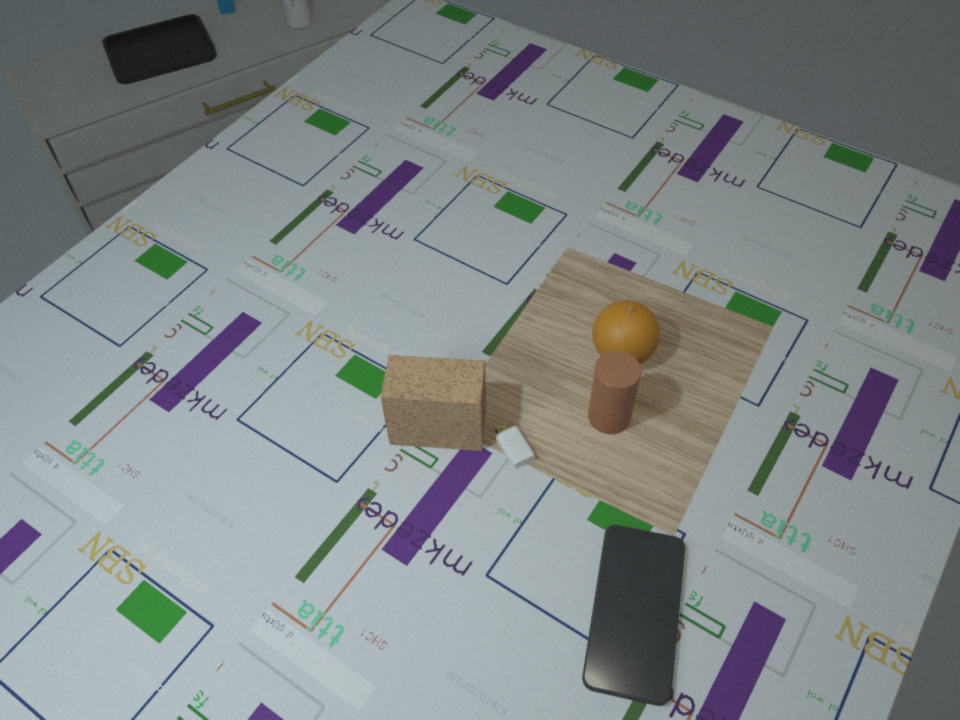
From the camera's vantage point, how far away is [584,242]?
1065mm

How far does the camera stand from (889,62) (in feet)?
8.370

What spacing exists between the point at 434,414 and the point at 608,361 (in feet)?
0.579

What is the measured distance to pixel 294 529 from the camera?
33.16 inches

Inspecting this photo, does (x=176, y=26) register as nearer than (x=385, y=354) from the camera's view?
No

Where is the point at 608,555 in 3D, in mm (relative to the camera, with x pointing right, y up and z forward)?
(119, -181, 812)

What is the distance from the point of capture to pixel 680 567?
0.804 m

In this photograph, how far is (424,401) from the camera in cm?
82.6

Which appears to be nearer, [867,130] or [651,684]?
[651,684]

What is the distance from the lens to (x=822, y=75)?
2.519m

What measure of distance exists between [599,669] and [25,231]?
6.524 ft

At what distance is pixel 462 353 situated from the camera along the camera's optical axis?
0.966 meters

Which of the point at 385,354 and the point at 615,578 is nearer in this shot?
the point at 615,578

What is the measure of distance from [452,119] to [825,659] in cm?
81.7

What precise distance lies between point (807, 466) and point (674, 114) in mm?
560

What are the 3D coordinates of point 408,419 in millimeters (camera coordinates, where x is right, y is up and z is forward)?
(-70, -58, 854)

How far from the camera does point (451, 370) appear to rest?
2.769 ft
